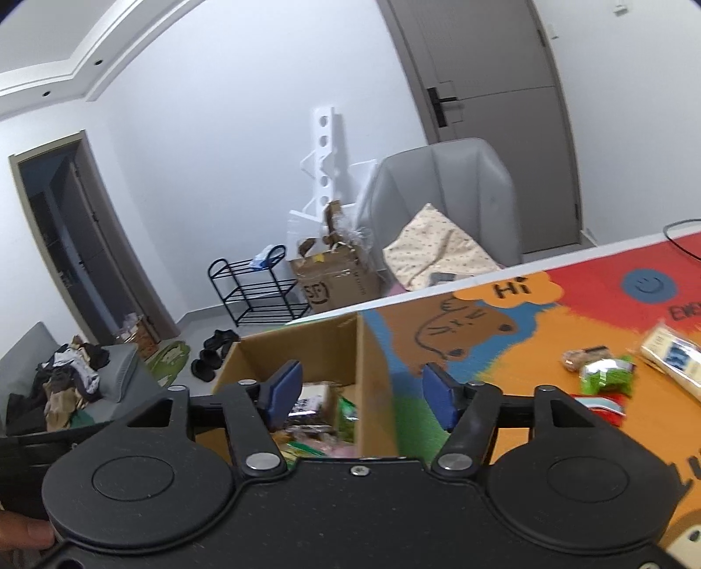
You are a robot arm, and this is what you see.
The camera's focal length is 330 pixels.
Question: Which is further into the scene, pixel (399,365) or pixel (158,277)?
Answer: pixel (158,277)

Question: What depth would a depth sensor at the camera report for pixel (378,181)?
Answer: around 1.05 m

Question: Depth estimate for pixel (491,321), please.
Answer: around 0.41 m

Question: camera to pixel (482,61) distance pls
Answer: around 1.40 m

